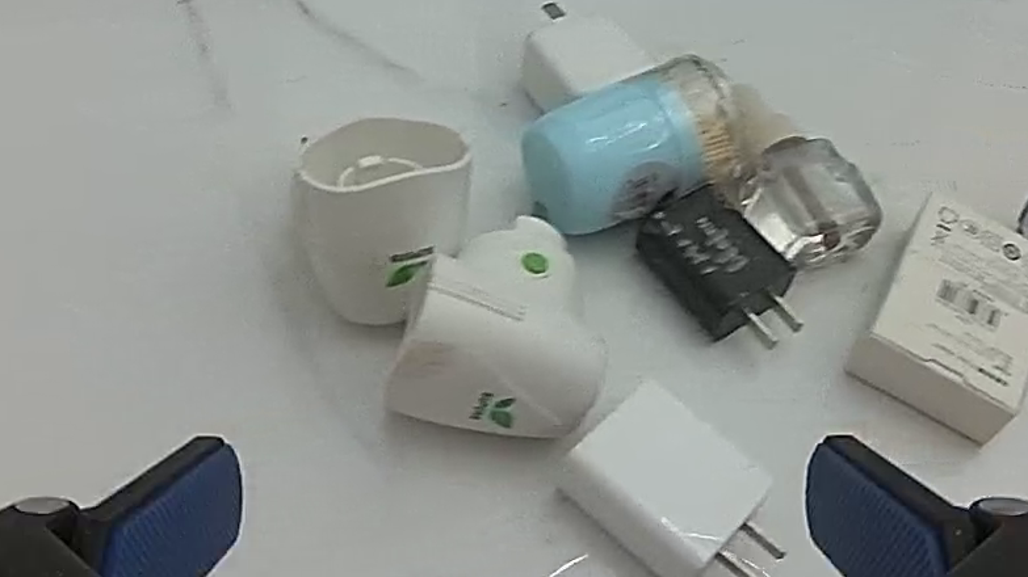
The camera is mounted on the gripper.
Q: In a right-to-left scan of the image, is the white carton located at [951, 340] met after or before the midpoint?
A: Before.
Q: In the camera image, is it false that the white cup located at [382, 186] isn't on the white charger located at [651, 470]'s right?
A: No.
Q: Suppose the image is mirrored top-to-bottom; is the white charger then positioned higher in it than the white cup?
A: Yes.
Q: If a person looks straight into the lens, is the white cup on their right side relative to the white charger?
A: Yes.
